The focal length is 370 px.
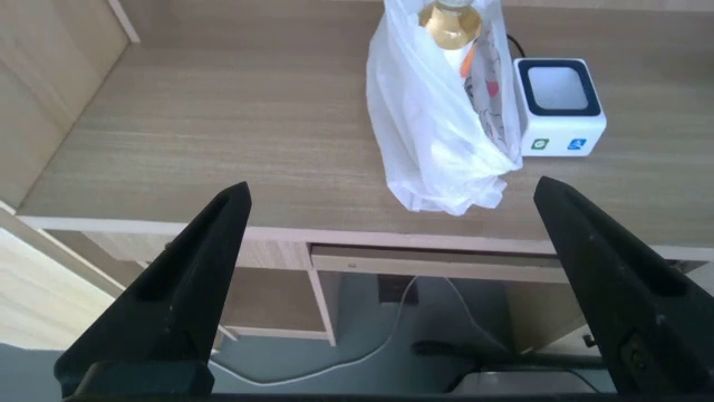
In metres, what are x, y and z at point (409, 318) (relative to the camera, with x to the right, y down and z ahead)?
(0.159, 0.296, 1.003)

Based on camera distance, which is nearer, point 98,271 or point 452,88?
point 452,88

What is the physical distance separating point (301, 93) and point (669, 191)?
461 mm

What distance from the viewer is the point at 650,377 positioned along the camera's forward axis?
0.253ft

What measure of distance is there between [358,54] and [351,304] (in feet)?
2.238

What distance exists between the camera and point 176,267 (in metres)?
0.091

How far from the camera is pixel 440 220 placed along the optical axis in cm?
39.1

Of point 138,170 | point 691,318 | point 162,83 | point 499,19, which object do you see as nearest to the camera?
point 691,318

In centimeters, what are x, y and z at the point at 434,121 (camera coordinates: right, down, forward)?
(7.3, -7.7, 32.3)

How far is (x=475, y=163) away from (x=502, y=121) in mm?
108

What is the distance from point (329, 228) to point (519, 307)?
0.770 m

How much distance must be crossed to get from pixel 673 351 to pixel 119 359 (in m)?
0.104

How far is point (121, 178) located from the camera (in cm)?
42.1

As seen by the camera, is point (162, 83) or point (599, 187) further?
point (162, 83)

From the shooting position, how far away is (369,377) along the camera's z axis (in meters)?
0.927

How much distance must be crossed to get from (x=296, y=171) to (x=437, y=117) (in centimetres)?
17.9

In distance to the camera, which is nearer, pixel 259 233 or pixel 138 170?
pixel 259 233

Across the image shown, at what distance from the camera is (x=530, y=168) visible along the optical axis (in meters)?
0.434

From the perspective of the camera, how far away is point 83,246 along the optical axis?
1.601 feet

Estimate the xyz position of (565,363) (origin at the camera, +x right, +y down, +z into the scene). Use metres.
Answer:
(0.526, 0.376, 0.901)

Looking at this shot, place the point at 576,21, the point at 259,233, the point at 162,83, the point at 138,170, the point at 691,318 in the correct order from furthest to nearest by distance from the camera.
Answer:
the point at 576,21, the point at 162,83, the point at 138,170, the point at 259,233, the point at 691,318

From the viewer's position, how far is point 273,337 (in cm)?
97.6

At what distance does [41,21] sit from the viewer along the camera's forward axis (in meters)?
0.418
